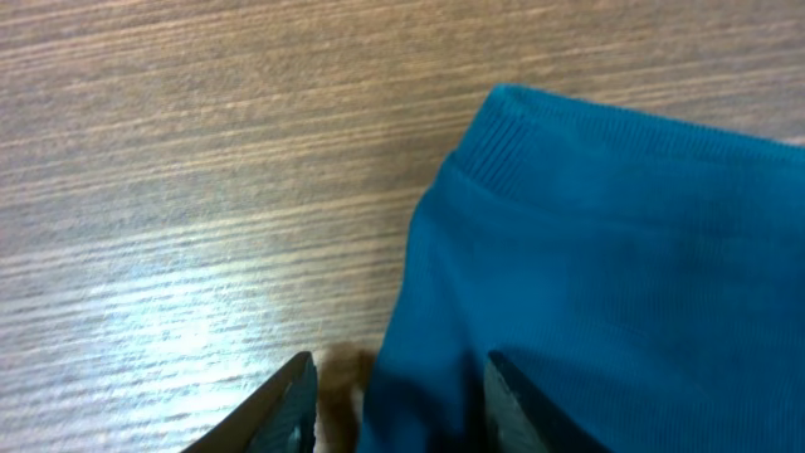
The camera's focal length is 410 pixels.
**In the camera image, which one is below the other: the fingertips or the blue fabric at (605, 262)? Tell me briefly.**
The fingertips appear below the blue fabric at (605, 262) in the camera image.

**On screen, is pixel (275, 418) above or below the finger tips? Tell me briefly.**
In the camera image, pixel (275, 418) is below the finger tips.

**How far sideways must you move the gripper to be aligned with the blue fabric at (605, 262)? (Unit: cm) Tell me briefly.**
Probably 5.2 centimeters to the right.

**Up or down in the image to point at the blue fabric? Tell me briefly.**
Up, in its own frame.

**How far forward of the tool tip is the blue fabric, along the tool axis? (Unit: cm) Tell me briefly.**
Estimated 1.7 centimeters.

